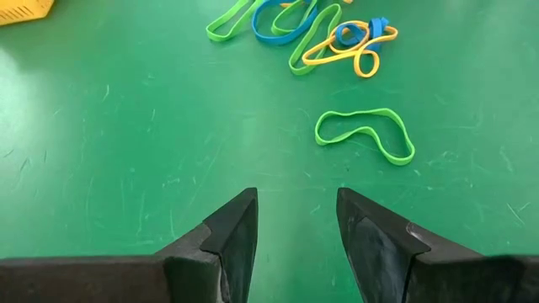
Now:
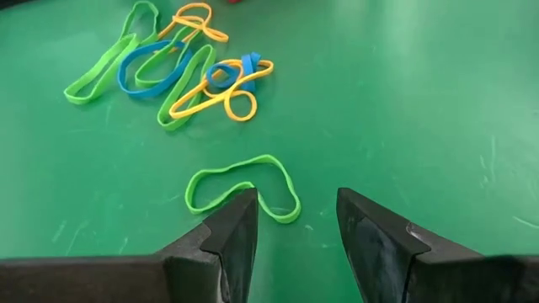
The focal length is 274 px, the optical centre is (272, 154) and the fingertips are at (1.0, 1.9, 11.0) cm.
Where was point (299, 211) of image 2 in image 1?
[412, 157]
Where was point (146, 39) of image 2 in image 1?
out of view
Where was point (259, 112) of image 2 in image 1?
[380, 71]
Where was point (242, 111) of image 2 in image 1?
[366, 68]
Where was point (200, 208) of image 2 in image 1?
[327, 140]
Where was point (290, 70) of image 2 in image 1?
[410, 38]
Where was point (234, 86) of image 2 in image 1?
[363, 45]
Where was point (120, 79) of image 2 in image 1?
[253, 24]
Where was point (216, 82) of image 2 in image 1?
[342, 39]
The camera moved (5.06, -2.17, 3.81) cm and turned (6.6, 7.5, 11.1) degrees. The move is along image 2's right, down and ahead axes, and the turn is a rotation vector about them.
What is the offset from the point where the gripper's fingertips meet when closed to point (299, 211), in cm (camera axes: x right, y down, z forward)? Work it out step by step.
Match in image 1: (412, 157)
Lens distortion: small
Corrected for the turn = (412, 157) rotated by (-6.6, -7.5, -11.1) degrees = (371, 165)
Shift in x = 371 − 299 = 72 px
Pixels from centre = 371 − 272 = 99 px
Depth = (focal length × move right − pixels from centre × move ahead) ÷ shift = (274 × 5.06 − 99 × 3.81) ÷ 72 = (1386.44 − 377.19) ÷ 72 = 1009.25 ÷ 72 = 14.0 cm
Right of the camera = (x − centre x) × depth ÷ focal length = (299 − 272) × 14.0 ÷ 274 = 1.4 cm
Down from the camera = (y − centre y) × depth ÷ focal length = (211 − 154) × 14.0 ÷ 274 = 2.9 cm
Offset = (right, down, depth) − fingertips = (1.4, 2.9, 14.0) − (1.0, 1.9, 11.0) = (0.4, 1.0, 3.0) cm
Is that point where the fingertips would close? no
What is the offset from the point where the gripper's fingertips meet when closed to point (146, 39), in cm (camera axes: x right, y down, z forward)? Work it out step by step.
Match in image 1: out of view, so can't triangulate
Depth by eye ≈ 23.5 cm
Right of the camera ≈ -10.9 cm
Down from the camera ≈ -10.0 cm
Offset = (right, down, depth) − fingertips = (-10.9, -10.0, 23.5) − (1.0, 1.9, 11.0) = (-11.9, -11.9, 12.5) cm
Is that point where the fingertips would close? no
